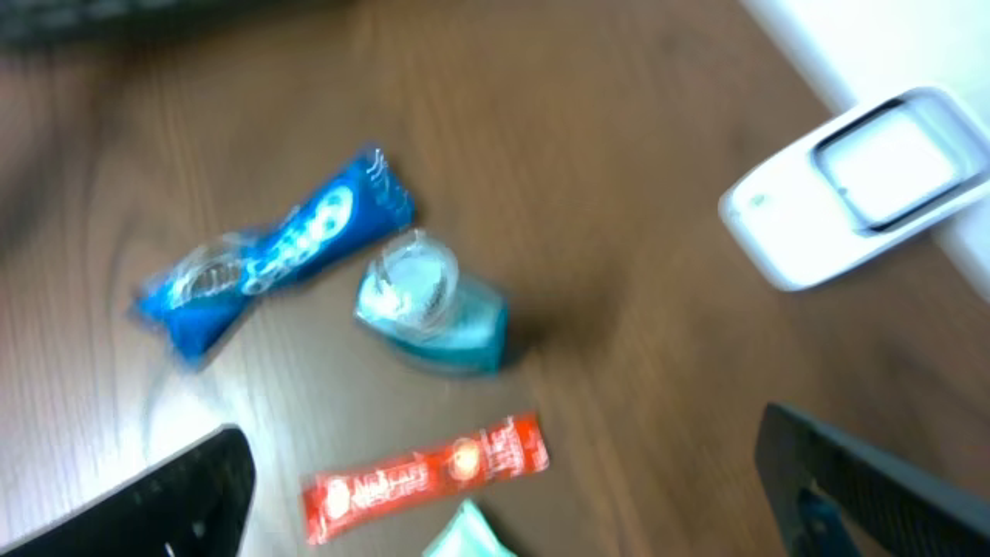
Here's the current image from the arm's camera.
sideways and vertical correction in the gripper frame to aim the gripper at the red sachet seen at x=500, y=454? Right: 0.5cm and down: 17.4cm.
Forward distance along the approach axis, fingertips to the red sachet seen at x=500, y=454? 18.1cm.
